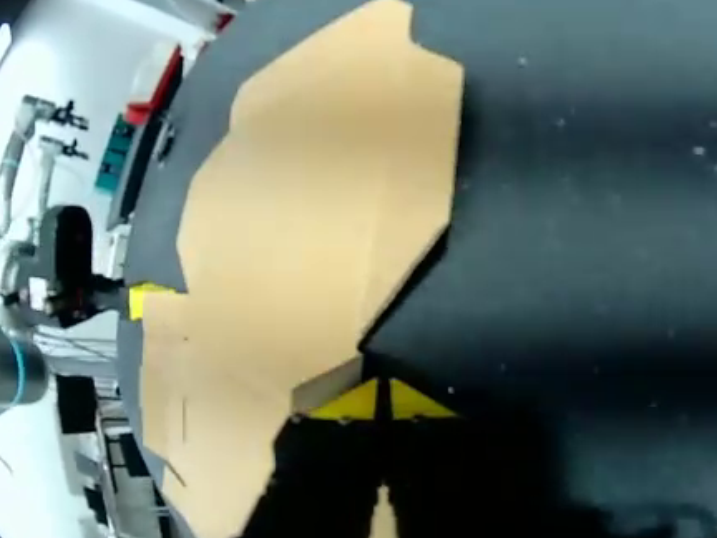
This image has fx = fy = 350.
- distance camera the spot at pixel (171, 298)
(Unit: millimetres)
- approx. 260 mm
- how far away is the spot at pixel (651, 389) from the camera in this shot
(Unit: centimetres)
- approx. 5.9 cm
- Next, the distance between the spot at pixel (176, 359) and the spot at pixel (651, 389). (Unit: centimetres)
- approx. 30.9 cm
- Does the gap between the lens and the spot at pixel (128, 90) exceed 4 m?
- no
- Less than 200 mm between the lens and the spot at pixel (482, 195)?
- yes
